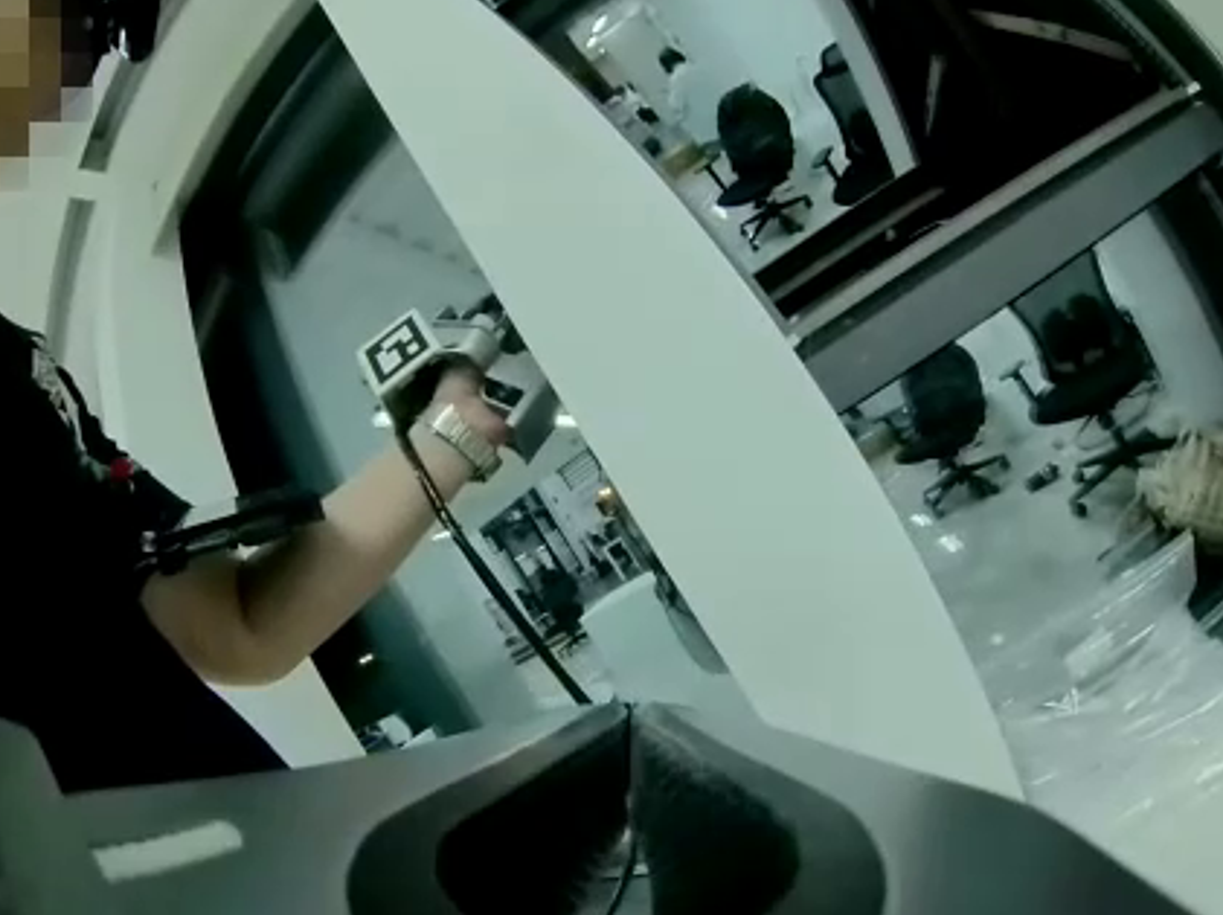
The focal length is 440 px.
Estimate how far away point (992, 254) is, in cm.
33.4
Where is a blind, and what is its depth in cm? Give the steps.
Position in the image: (672, 373)
Edges: (559, 400), (749, 281)
Size in the image = √((749 − 559)² + (400 − 281)²) = 224 px
True size ≈ 9.2 cm
Depth = focal length × true size / size in the image = 440 × 9.2 / 224 = 18.1 cm
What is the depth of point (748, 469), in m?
0.164
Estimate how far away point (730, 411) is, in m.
0.163
